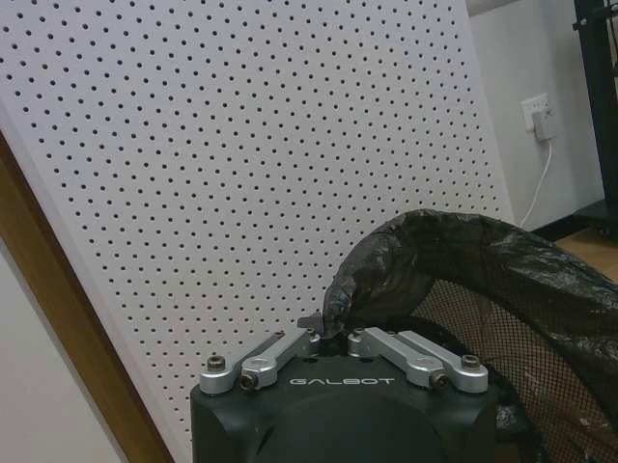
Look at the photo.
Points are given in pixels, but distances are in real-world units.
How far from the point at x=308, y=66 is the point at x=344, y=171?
12.4 cm
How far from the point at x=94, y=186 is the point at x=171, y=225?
8.7 cm
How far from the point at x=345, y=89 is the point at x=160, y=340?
35.9 cm
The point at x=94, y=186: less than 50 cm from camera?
yes
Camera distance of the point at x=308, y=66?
42.2 cm
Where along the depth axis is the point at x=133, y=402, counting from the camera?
46.6 cm
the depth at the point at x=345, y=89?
43.4 cm
